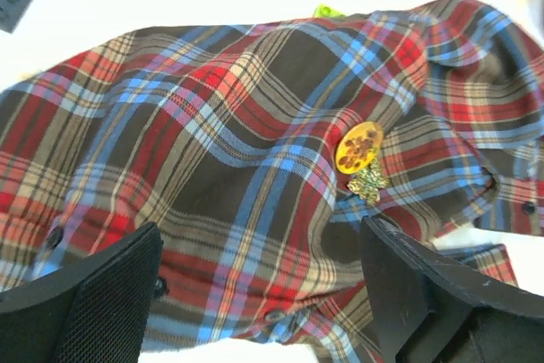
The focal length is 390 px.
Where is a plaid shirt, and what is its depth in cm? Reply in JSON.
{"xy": [177, 131], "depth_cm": 23.1}
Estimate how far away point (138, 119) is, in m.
0.22
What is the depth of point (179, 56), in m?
0.26
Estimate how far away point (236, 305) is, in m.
0.23
